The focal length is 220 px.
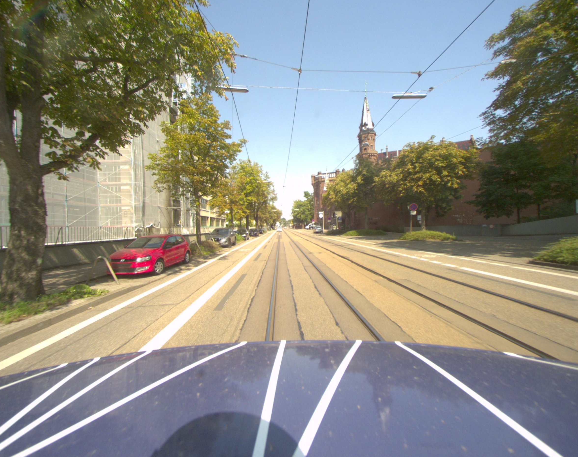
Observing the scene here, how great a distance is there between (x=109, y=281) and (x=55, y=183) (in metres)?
2.92

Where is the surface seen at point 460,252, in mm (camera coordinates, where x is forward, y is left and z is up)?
(11739, -8849, -1261)

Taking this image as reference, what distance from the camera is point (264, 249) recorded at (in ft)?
52.2

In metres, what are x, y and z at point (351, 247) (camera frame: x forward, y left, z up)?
(16.17, -4.49, -1.35)

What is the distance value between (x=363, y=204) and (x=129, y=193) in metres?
27.6

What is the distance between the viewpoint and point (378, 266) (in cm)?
858

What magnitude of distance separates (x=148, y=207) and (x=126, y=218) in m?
3.51

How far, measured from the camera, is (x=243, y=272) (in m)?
8.22

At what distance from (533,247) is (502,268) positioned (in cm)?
670

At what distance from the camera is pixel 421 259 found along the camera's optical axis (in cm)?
996

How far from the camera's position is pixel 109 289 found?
6.52m

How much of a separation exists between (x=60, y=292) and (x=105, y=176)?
18.2 m

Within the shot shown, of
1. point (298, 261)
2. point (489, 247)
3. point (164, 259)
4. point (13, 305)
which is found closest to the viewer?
point (13, 305)

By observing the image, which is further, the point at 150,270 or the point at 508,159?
the point at 508,159

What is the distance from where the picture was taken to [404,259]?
10.2 m

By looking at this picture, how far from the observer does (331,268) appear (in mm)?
8572

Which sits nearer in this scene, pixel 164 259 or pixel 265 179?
pixel 164 259

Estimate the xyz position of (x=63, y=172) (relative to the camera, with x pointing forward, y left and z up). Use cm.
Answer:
(509, 529, 132)

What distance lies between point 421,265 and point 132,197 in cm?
2472

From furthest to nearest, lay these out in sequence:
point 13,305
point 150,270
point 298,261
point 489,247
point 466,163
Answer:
point 466,163
point 489,247
point 298,261
point 150,270
point 13,305

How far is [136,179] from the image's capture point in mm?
20433

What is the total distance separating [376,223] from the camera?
41427 millimetres

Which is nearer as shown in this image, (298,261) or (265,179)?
(298,261)
